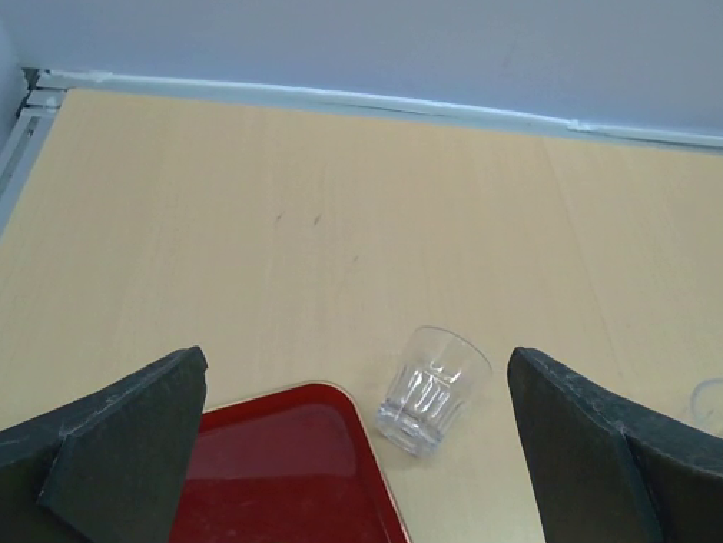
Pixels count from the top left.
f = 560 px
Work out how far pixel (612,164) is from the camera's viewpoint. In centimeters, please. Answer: I'd say 61.0 centimetres.
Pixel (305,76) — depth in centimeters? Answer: The camera is 61.1 centimetres from pixel (305,76).
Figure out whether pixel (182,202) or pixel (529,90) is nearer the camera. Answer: The closer one is pixel (182,202).
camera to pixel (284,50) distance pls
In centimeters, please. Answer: I'd estimate 58.8 centimetres.
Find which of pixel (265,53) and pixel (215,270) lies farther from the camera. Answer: The farther one is pixel (265,53).
